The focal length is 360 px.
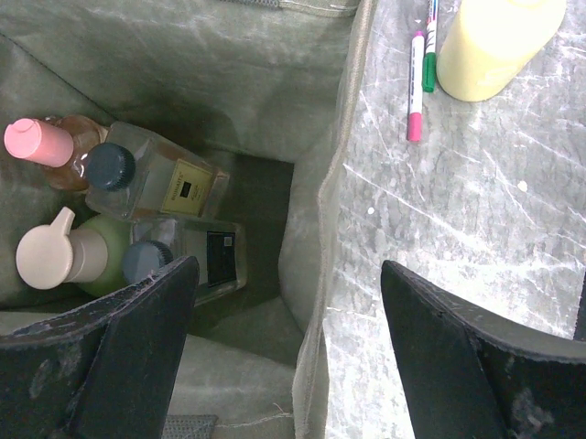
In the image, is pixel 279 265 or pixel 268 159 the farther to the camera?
pixel 268 159

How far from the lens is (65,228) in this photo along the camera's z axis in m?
0.265

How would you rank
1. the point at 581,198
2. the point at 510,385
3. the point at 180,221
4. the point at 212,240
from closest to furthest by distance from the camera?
the point at 510,385 < the point at 180,221 < the point at 212,240 < the point at 581,198

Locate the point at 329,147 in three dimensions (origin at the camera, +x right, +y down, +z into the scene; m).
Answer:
(0.032, -0.064, 0.311)

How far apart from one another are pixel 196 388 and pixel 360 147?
1.008 ft

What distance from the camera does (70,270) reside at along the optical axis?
0.264 m

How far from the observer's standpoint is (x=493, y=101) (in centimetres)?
38.6

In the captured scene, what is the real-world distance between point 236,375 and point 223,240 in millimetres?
181

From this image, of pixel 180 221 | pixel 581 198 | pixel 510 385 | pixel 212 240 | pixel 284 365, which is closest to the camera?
pixel 510 385

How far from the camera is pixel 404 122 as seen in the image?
0.401 metres

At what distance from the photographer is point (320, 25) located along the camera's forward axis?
0.191 m

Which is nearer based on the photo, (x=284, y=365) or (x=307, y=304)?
(x=284, y=365)

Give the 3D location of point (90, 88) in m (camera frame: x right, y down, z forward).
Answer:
(-0.175, -0.116, 0.308)

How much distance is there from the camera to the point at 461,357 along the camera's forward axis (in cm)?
8.3

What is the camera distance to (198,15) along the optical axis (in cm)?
20.3

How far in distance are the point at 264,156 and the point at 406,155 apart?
15.8 cm

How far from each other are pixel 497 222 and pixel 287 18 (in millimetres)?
310

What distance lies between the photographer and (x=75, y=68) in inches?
10.99

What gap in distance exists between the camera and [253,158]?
1.403 ft

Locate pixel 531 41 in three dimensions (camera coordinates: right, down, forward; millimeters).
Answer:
(187, -141, 277)

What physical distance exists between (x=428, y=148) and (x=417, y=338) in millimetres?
326

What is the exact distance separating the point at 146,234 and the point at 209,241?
64 mm
